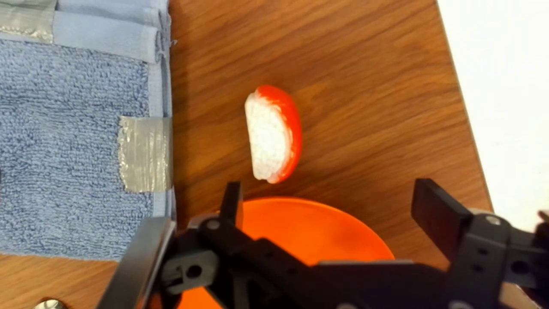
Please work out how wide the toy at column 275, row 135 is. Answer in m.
about 0.031 m
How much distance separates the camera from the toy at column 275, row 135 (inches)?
about 7.0 in
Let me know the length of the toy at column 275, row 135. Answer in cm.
about 5.7 cm
